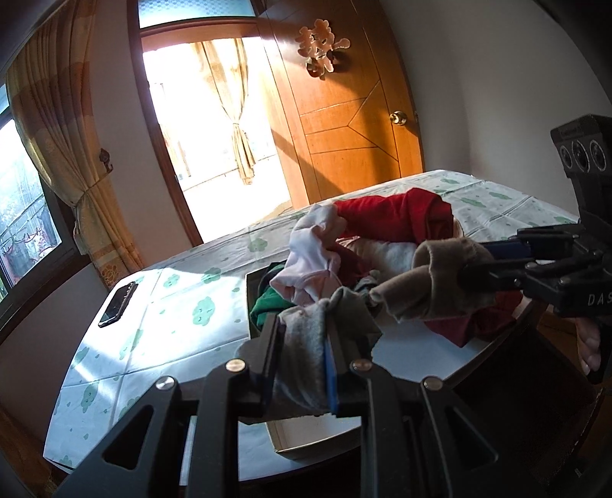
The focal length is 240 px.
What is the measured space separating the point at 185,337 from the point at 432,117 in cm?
118.5

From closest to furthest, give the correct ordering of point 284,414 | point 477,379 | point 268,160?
point 284,414
point 477,379
point 268,160

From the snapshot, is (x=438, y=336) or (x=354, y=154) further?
(x=354, y=154)

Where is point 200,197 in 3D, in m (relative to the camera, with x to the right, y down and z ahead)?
(-1.145, -0.749, 2.476)

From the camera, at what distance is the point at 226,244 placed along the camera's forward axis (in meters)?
0.56

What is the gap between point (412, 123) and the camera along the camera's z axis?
2.776 ft

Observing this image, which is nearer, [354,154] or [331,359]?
[331,359]

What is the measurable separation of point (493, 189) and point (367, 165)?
785 millimetres

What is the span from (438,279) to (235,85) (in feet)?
10.67

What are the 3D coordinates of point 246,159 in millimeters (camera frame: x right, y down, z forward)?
(-664, -1313, 2737)

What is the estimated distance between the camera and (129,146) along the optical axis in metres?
0.81

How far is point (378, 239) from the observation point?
25.7 cm

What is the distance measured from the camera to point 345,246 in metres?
0.28

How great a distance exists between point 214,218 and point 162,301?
2.41m

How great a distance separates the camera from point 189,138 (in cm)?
228.4

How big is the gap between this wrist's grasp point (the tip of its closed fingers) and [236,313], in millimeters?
212

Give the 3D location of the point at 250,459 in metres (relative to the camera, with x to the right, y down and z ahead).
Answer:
(-0.039, 0.160, 0.137)

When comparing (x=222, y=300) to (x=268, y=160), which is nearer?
(x=222, y=300)

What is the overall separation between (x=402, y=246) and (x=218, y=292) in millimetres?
295

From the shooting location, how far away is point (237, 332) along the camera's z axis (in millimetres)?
284

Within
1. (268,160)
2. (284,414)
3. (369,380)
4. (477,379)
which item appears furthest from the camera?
(268,160)

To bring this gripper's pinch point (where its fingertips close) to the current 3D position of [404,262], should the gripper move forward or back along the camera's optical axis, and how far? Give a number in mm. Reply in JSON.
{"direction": "forward", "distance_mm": 94}

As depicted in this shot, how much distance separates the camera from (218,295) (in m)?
0.37

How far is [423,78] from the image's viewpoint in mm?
689

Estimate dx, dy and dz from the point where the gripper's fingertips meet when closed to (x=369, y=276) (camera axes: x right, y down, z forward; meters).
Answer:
(0.066, -0.021, 0.083)

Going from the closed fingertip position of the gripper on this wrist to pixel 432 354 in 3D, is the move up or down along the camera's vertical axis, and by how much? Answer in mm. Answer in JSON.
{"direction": "down", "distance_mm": 47}

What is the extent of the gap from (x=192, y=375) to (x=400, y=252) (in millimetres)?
272
